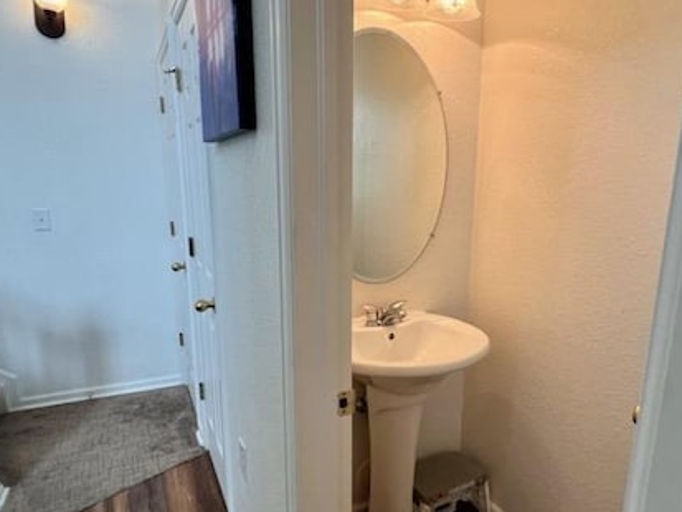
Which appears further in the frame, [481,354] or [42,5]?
[42,5]

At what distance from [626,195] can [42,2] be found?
2904 mm

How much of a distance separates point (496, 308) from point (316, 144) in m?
1.23

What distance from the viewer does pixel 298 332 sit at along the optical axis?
915 millimetres

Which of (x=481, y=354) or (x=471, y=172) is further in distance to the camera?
(x=471, y=172)

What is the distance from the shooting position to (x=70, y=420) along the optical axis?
2.82m

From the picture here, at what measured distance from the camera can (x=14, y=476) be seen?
2282mm

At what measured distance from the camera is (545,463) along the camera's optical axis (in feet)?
5.37

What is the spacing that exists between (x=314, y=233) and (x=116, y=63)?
2571mm

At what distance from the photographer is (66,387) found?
10.0ft

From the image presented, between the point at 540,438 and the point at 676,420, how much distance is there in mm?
1523

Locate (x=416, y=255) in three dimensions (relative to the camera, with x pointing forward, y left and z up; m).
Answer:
(1.84, -0.29, 0.00)

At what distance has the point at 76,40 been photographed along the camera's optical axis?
2.85m

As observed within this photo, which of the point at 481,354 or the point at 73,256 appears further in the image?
the point at 73,256

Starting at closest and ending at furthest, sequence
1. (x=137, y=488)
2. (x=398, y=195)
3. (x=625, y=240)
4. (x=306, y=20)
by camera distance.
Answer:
(x=306, y=20) → (x=625, y=240) → (x=398, y=195) → (x=137, y=488)

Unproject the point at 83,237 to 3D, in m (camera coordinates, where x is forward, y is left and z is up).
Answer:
(2.99, 1.49, 0.10)

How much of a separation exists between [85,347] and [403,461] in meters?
2.27

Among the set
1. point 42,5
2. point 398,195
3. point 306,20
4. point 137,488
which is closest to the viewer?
point 306,20

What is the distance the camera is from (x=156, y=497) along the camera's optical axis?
211 cm

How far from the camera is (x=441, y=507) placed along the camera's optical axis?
181 cm

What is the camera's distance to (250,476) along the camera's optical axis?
1.43 meters

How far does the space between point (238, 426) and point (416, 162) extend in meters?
1.11

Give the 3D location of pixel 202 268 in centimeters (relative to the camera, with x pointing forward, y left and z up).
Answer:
(213, 58, -6)
